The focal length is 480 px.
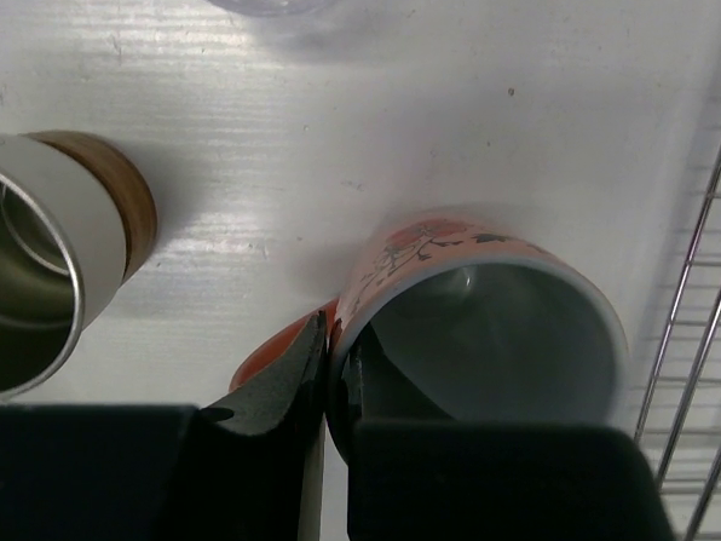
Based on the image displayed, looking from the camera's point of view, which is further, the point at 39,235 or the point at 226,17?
the point at 39,235

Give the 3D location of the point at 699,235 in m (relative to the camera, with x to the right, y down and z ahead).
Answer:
(0.162, -0.017, 0.224)

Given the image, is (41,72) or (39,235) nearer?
(41,72)

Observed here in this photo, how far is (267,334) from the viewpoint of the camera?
0.231m

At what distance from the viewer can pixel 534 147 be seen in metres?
0.208

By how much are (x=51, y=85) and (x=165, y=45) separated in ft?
0.159

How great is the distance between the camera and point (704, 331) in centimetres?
24.8

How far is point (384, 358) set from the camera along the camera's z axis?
0.107 meters

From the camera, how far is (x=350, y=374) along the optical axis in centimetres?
9.7

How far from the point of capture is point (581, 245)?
22.6 centimetres

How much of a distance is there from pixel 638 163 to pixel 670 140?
17mm

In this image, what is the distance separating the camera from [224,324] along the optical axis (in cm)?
22.7

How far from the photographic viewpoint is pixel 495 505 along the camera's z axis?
30mm

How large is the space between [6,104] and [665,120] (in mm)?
278

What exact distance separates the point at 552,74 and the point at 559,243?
7.6 cm

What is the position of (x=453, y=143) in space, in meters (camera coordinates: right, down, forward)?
(0.040, -0.055, 0.206)
